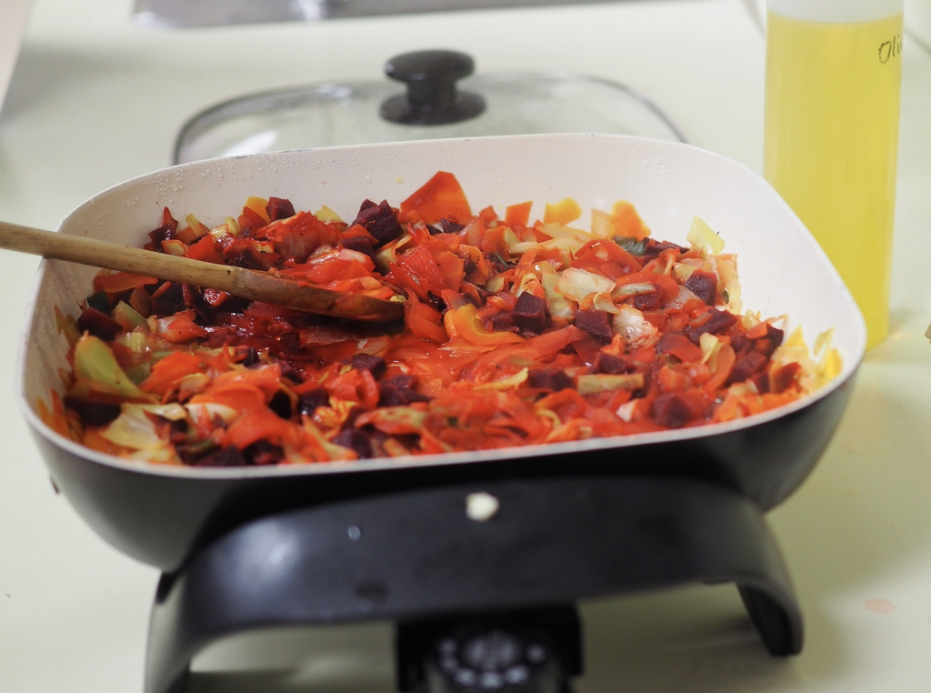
Is the lid knob at (431,88)'s width bigger than 2 cm? Yes or no? yes
Find the distance between the lid knob at (431,88) and the camera. approx. 82.3 cm
